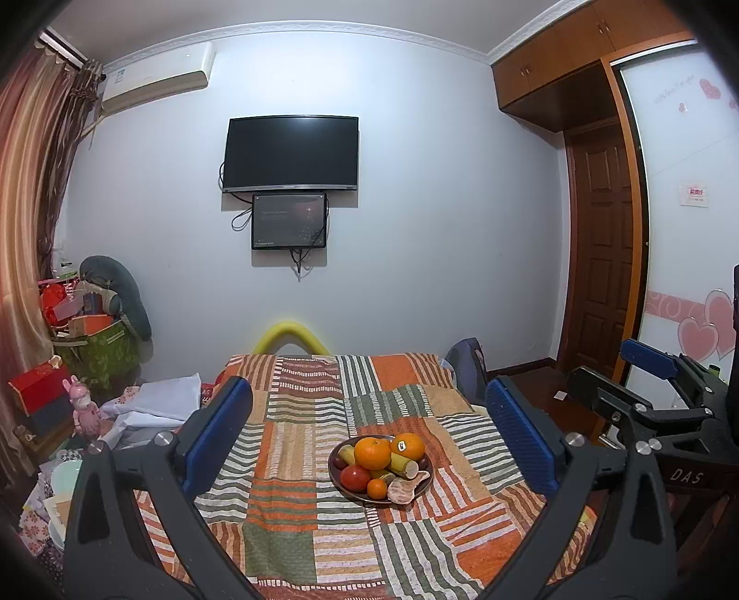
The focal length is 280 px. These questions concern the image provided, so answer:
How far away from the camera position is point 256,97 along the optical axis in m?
1.262

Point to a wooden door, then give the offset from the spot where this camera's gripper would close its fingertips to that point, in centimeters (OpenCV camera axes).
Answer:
(600, 258), offset (168.4, -32.4, 143.6)

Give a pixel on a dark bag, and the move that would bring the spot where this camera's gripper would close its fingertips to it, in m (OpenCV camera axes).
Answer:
[467,364], offset (0.576, 0.364, 1.472)

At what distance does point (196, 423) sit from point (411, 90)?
1968mm

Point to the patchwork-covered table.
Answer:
(295,544)

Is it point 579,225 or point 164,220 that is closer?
point 164,220

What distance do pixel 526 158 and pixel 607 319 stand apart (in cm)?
133.5

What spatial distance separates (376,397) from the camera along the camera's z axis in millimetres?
726

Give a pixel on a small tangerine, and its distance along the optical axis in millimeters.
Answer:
(377, 488), 381 millimeters

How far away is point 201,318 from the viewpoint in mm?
1422

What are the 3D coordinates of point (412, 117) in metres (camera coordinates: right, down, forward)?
(0.256, -1.120, 1.493)

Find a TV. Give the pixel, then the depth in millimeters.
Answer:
[290,154], 1320 millimeters

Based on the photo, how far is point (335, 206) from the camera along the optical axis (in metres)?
1.498

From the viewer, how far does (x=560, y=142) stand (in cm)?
174.0

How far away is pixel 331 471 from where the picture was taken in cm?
43.2

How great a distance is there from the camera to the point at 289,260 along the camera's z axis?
4.902 feet

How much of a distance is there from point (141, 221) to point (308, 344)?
1276mm

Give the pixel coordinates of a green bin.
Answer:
(99, 353)

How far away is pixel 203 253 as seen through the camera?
4.493 feet

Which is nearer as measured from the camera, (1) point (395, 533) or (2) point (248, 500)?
(1) point (395, 533)

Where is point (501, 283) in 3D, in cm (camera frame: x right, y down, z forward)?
(91.1, -10.2, 184.2)

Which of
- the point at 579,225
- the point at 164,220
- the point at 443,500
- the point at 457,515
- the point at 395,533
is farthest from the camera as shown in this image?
the point at 579,225

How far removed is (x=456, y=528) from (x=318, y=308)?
4.467 feet
